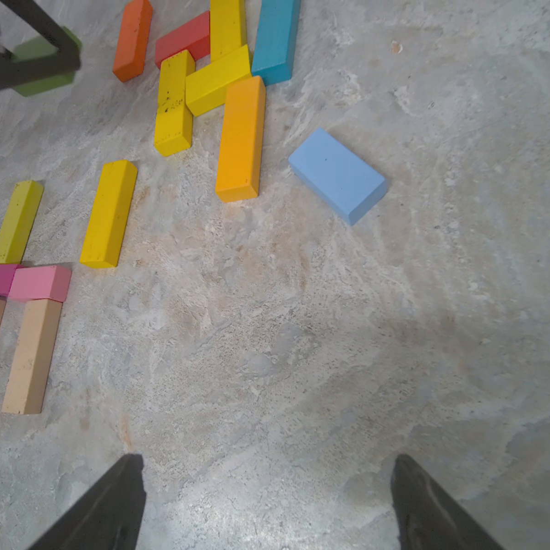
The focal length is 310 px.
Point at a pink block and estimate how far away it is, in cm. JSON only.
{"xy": [41, 283], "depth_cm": 28.0}
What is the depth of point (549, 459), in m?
0.134
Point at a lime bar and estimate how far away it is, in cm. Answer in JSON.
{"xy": [19, 221], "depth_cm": 32.3}
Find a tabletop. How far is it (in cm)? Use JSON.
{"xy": [456, 333], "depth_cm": 15.9}
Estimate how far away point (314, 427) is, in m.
0.174
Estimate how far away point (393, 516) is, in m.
0.150
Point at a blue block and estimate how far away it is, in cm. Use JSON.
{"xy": [337, 173], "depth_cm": 19.1}
